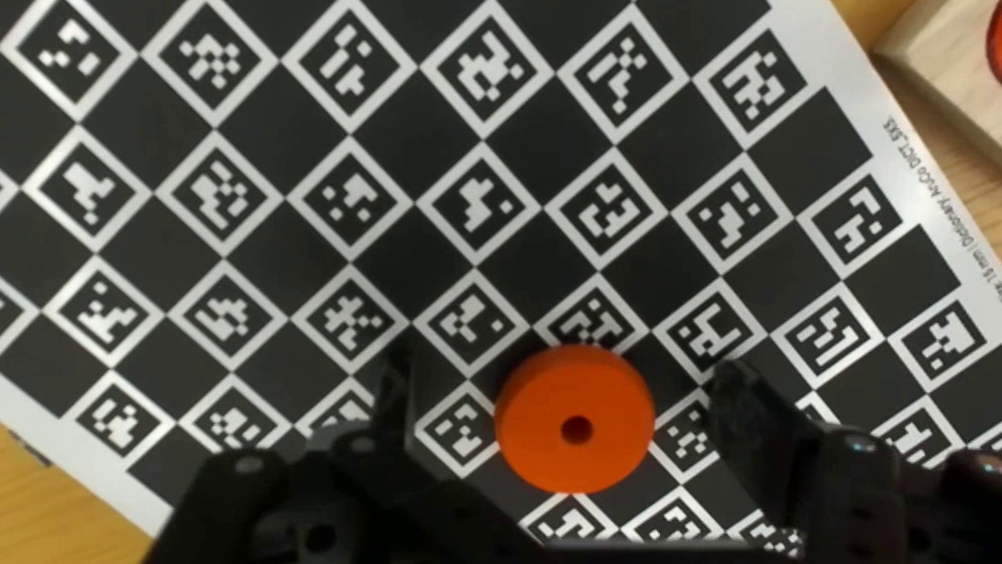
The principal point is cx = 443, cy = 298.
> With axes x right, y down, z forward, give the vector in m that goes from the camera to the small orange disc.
(0.027, 0.025, 0.151)
